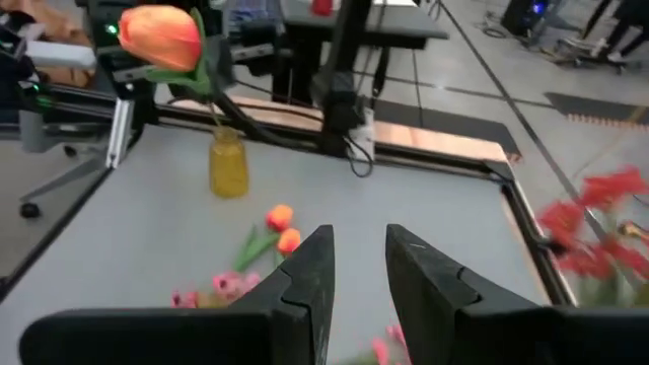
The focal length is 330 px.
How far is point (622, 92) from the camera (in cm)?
365.8
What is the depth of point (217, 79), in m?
0.34
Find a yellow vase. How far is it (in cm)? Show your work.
Location: (228, 166)
Endpoints: (226, 127), (230, 197)
Span in the image = √((230 − 226)² + (197 − 127)²) = 70 px
Physical span ≈ 11.5 cm
Distance from the camera = focal length × physical span ÷ span in the image = 330 × 11.5 ÷ 70 = 54.2 cm
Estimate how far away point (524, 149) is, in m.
2.42
